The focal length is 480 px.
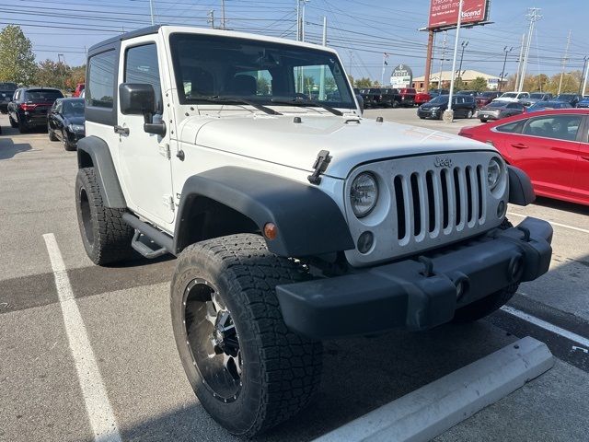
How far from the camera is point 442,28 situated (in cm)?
5462

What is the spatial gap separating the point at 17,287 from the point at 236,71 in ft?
8.87

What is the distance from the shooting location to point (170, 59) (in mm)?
3168

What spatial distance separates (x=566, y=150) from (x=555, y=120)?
0.64 m

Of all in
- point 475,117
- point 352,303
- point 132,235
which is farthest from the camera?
point 475,117

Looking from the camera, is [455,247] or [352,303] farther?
[455,247]

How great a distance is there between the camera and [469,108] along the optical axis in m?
31.1

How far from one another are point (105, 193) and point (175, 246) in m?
1.55

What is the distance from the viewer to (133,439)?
94.1 inches

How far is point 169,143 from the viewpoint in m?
3.19

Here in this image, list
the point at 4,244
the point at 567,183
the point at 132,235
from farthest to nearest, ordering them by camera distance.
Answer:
the point at 567,183, the point at 4,244, the point at 132,235

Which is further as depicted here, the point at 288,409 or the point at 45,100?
the point at 45,100

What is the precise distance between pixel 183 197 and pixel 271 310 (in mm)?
925

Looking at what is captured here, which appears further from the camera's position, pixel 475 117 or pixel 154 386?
pixel 475 117

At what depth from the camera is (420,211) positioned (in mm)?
2357

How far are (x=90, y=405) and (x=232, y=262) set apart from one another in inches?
49.1

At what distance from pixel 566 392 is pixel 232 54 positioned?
3.06m

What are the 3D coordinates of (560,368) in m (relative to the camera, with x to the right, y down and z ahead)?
(1.71, 0.95, 3.08)

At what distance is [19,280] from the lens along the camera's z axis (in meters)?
4.34

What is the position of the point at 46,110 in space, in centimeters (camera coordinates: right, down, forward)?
(-930, -416, 1797)

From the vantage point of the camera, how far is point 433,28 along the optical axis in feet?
181

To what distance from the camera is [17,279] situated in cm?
437

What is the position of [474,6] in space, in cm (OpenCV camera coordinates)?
(1863, -2216, 4962)
